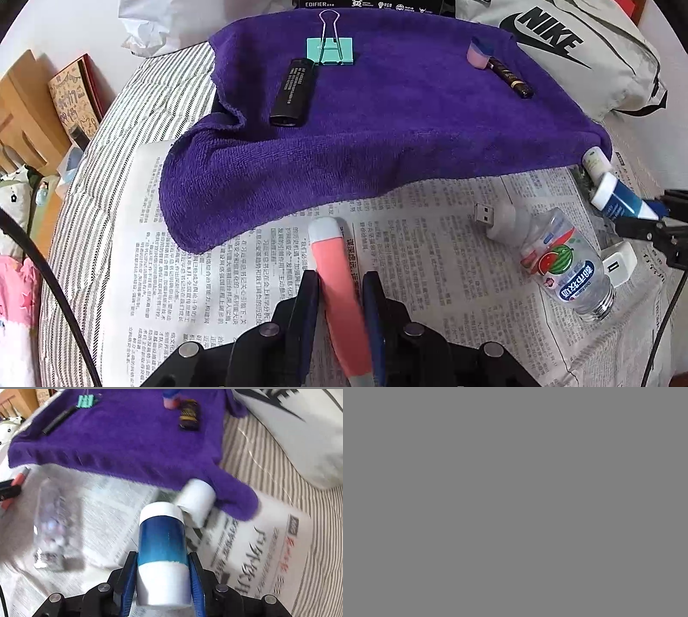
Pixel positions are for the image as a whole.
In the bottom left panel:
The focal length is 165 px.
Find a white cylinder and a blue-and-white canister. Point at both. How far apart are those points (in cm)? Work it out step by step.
White cylinder: at (195, 498), depth ≈ 13.0 cm
Blue-and-white canister: at (162, 546), depth ≈ 9.8 cm
Difference across the image ≈ 4.2 cm
Depth difference = 13.0 - 9.8 = 3.2 cm
Total distance = sqrt(difference across the image^2 + depth difference^2) = sqrt(4.2^2 + 3.2^2) = 5.3 cm
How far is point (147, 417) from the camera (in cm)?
20.8
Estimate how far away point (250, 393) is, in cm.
17.3
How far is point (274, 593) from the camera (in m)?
0.114
